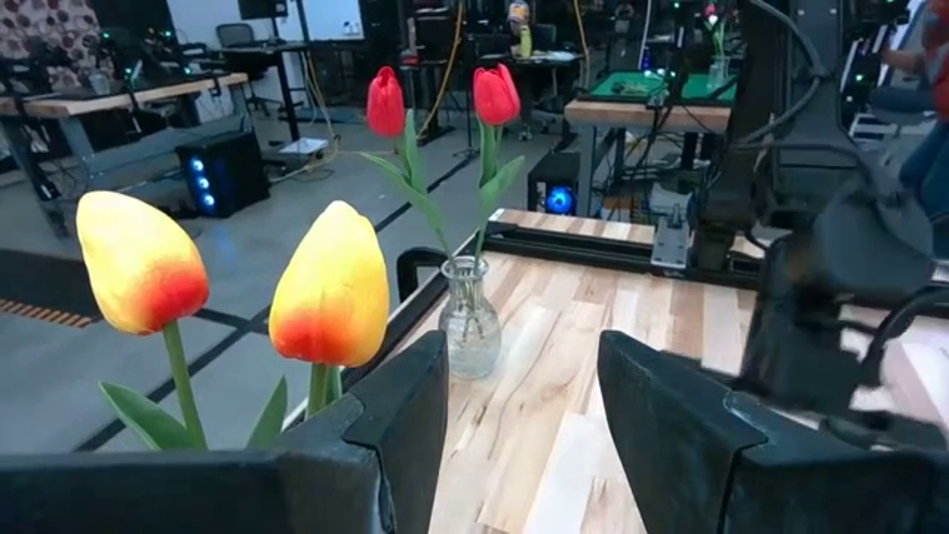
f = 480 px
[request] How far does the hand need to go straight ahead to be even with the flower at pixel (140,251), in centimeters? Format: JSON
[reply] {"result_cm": 3.7}
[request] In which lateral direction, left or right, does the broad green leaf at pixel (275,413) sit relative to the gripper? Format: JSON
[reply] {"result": "left"}
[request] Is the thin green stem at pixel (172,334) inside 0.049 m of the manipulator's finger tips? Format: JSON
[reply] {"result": false}
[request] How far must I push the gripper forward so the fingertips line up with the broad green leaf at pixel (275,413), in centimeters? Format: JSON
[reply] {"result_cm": 4.2}
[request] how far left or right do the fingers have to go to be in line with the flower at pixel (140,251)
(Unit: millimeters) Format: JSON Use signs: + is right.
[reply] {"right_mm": -111}
